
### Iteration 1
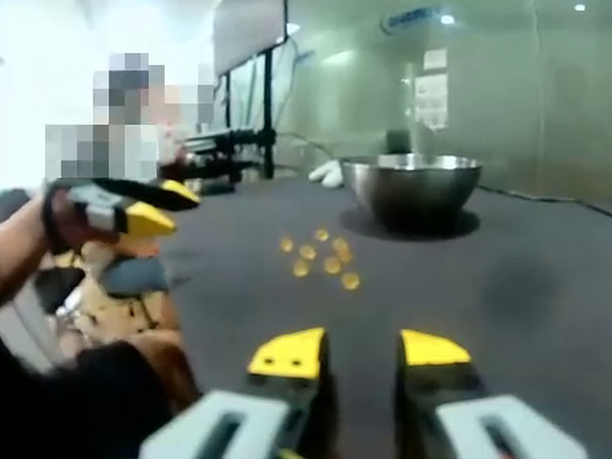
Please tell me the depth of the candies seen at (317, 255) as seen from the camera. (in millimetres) 305 mm
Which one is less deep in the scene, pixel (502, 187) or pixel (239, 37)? Pixel (502, 187)
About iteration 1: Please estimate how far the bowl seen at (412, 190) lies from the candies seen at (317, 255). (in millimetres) 126 mm

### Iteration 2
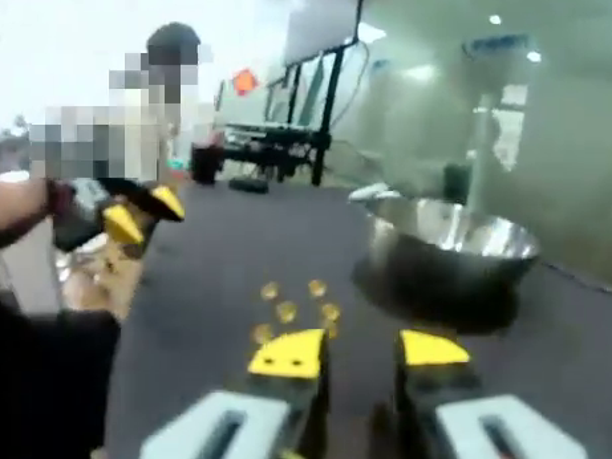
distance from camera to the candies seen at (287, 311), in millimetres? 245 mm
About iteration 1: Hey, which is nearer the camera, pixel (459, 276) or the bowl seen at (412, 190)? Pixel (459, 276)
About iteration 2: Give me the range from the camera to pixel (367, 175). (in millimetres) 1214 mm

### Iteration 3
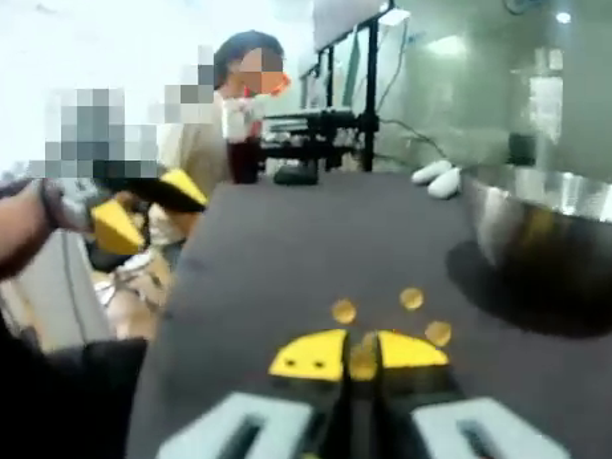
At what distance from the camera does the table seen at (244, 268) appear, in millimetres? 254 mm
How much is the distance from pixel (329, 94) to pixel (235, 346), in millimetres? 1406 mm
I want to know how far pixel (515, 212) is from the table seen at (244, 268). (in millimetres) 222 mm
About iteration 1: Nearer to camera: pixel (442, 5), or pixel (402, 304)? Pixel (402, 304)

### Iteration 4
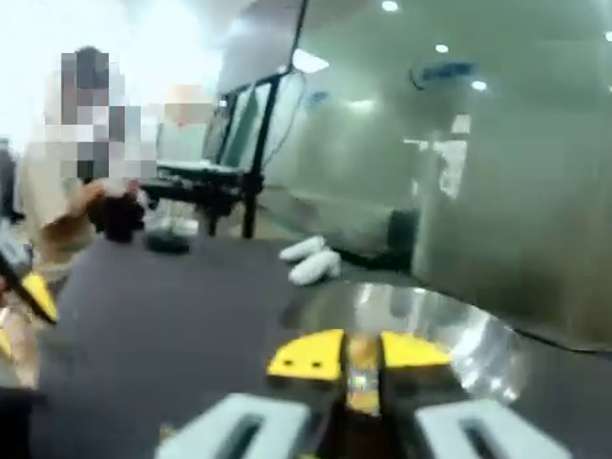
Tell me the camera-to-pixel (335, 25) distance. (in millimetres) 1033 mm
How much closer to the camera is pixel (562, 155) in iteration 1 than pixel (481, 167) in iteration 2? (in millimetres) 226 mm
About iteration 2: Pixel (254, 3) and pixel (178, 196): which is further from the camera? Pixel (254, 3)

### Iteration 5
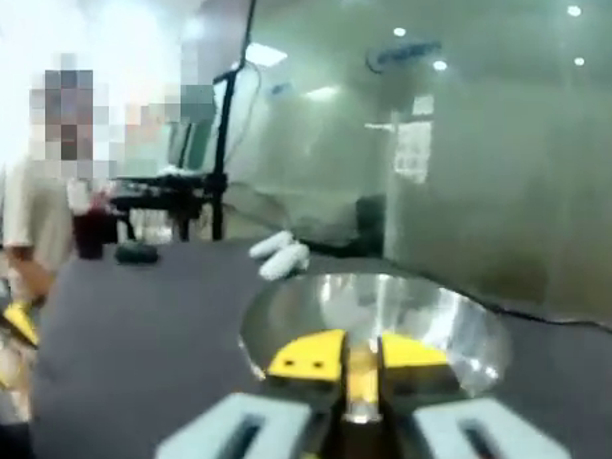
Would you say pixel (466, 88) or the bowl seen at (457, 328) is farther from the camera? Pixel (466, 88)
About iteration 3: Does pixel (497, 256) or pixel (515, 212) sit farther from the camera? Pixel (497, 256)
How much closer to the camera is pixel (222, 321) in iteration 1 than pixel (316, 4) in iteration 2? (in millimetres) 575 mm
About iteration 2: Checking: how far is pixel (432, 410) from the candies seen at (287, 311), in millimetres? 197 mm
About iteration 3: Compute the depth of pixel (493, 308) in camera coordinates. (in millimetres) 168 mm
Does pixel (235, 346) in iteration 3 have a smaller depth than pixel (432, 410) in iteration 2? No
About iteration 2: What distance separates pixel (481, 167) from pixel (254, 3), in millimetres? 3286 mm
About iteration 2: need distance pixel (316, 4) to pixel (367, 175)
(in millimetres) 770 mm
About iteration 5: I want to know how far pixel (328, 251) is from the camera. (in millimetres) 705 mm
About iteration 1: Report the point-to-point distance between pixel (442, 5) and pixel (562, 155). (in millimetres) 556 mm
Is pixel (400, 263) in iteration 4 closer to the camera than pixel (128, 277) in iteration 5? No
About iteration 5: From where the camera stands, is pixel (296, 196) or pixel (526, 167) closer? Pixel (526, 167)
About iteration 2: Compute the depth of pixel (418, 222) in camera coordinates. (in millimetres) 349 mm
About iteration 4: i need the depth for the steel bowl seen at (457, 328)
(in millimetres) 236 mm
